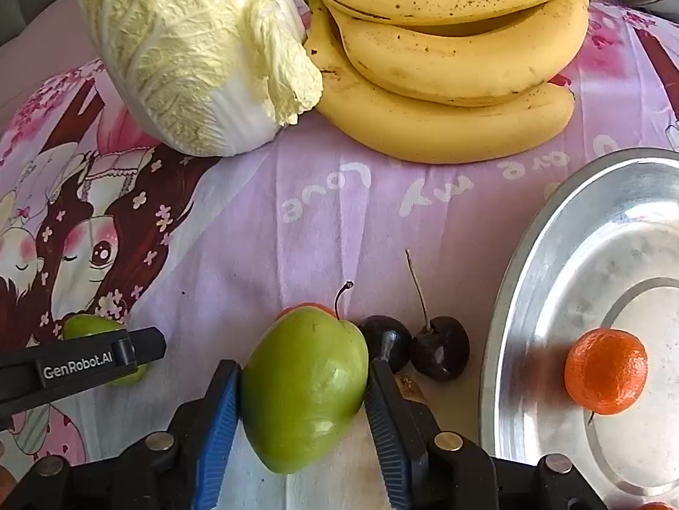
(1) If you widened the canvas to add room next to the orange at (x=605, y=362) on the side away from the pear-shaped green fruit at (x=303, y=379), which edge would you extend, left or right?
Solution: Right
(2) If the arm slides the pear-shaped green fruit at (x=303, y=379) to the left in the image, does that move it away from or toward the orange at (x=605, y=362)?
Solution: Away from
